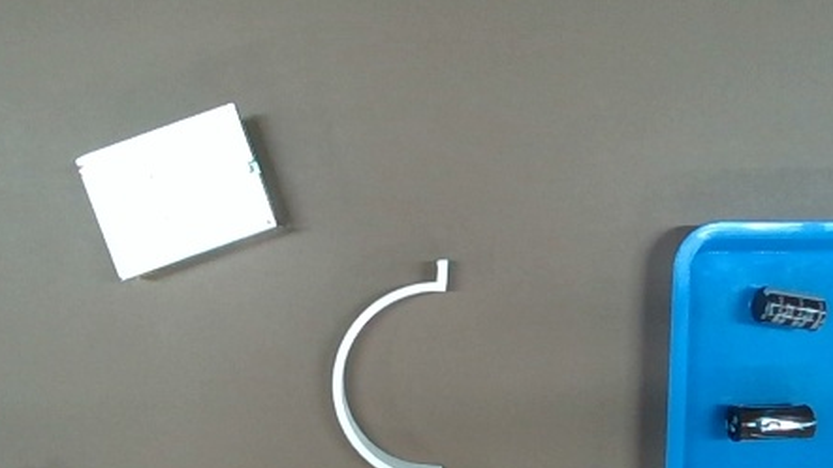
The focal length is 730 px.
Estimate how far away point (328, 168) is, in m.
0.589
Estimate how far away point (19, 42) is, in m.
0.579
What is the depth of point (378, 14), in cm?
57.7
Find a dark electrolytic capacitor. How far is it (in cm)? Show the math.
Position in the image: (749, 421)
Edges: (726, 424), (814, 420)
Size in the image = sqrt((814 - 726)^2 + (424 - 420)^2) = 88 px
Physical size ≈ 6.9 cm
Distance from the camera = focal length * physical size / size in the image = 730 * 6.9 / 88 = 57.2 cm
